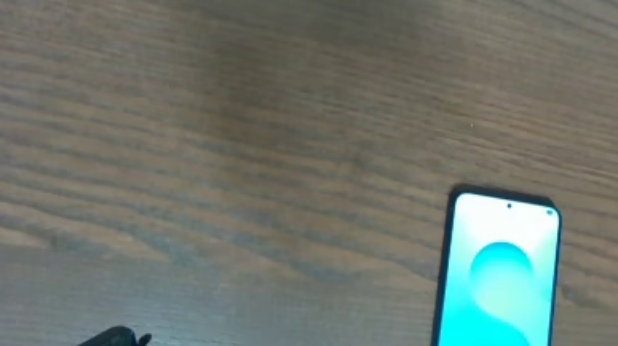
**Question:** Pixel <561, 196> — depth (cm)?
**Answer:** 32 centimetres

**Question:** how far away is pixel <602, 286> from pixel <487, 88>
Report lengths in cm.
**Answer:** 15 centimetres

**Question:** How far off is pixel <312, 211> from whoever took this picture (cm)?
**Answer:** 30 centimetres

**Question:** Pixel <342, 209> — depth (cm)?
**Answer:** 30 centimetres

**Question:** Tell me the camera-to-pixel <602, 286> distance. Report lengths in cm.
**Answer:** 32 centimetres

